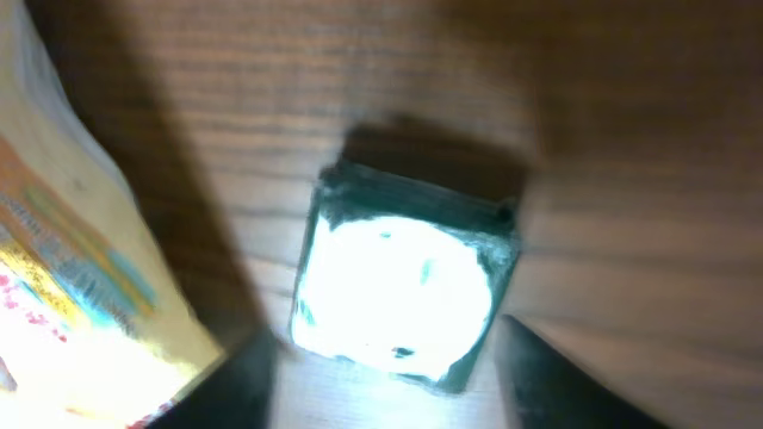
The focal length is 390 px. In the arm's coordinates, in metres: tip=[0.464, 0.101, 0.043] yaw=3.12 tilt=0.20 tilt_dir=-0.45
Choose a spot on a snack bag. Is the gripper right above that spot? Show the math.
Snack bag: pixel (107, 346)
Going straight down, the gripper lands at: (389, 311)
Error right in the image: about -0.084 m
Error up in the image: about -0.013 m
Image right, in the arm's axes = (cos(yaw), sin(yaw)) = (cos(3.12), sin(3.12)) = (-1.000, 0.022)
Image up, in the arm's axes = (-sin(yaw), cos(yaw)) = (-0.022, -1.000)
Move = error right * image right + error up * image up = -0.084 * (-1.000, 0.022) + (-0.013) * (-0.022, -1.000) = (0.084, 0.011) m
New position = tip + move = (0.464, 0.101) + (0.084, 0.011) = (0.548, 0.112) m
Distance to move = sqrt(0.084^2 + 0.011^2) = 0.085 m
Lined up (within 0.02 m)? 0.085 >= 0.02, so no
